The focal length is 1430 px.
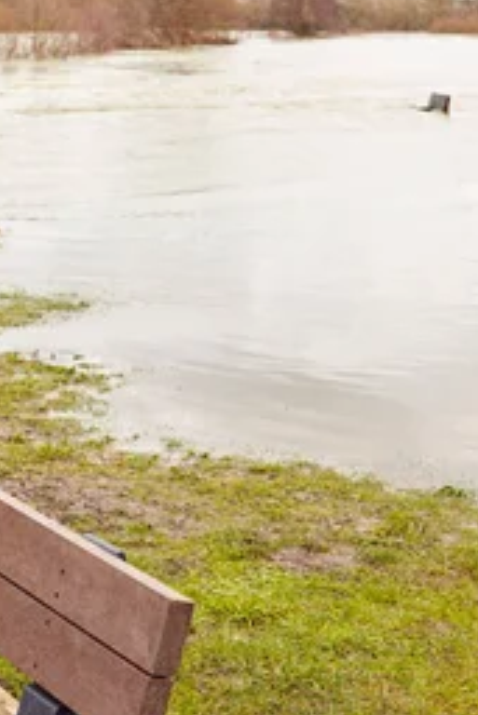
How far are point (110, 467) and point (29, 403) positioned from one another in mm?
1202

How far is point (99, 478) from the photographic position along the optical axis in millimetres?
6153

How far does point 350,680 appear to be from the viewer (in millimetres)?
4232

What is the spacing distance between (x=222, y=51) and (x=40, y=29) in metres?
15.3

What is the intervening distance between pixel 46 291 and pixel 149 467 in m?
4.79

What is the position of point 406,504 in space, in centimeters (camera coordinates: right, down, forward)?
(71, 62, 616)

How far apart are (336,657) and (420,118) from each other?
104 feet

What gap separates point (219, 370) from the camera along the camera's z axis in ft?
28.3

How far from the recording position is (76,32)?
211 feet

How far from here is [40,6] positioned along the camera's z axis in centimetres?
6577

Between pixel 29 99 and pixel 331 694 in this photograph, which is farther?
pixel 29 99

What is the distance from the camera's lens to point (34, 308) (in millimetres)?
10164

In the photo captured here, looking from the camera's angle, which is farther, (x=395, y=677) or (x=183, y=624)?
(x=395, y=677)

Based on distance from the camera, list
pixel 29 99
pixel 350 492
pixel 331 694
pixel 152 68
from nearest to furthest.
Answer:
pixel 331 694 < pixel 350 492 < pixel 29 99 < pixel 152 68

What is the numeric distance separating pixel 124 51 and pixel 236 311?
2413 inches

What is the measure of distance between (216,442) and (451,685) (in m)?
2.89

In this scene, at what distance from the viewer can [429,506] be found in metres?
6.15

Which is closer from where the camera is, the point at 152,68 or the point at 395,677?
the point at 395,677

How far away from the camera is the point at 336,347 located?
9.45m

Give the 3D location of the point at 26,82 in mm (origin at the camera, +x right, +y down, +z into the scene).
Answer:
(-6923, -8978, 45842)

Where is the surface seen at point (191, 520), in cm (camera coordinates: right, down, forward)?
(-19, 64, 571)

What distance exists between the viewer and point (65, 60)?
59.6 meters

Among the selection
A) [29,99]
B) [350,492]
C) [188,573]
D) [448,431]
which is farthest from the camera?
[29,99]
